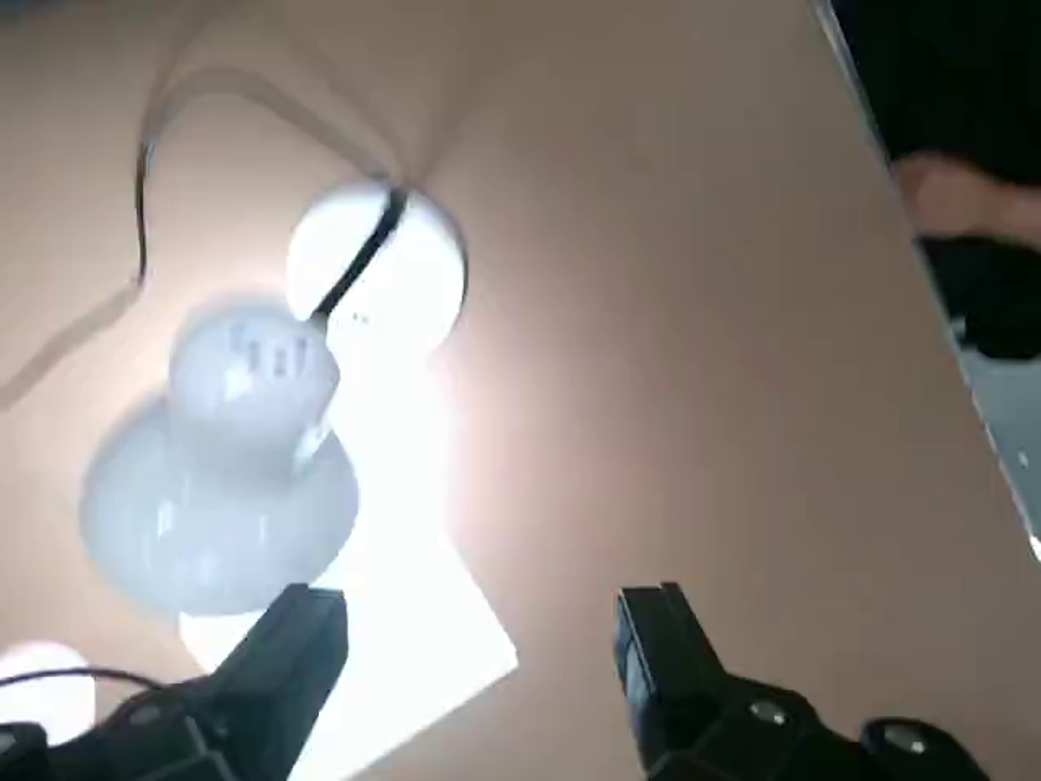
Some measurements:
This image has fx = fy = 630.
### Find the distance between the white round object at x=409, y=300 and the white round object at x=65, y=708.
Estimated: 41.1 centimeters.

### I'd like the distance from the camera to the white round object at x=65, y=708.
47.9 centimeters or so.

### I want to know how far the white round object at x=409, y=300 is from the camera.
51.8 centimeters, roughly.

